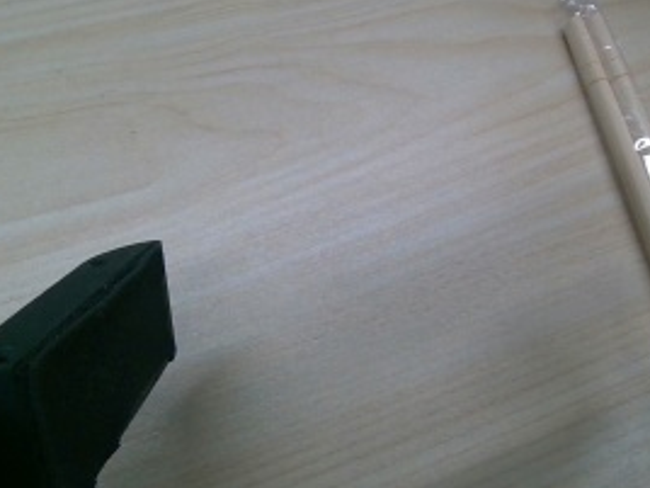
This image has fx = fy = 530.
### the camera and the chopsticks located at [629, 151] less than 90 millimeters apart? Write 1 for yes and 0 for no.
0

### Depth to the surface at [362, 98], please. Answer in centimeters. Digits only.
14.1

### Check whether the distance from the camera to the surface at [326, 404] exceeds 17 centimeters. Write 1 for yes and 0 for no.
0

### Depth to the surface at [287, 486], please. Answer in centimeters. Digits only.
9.9

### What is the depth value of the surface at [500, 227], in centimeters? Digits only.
12.3

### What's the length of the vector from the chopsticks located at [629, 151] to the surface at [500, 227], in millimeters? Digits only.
42

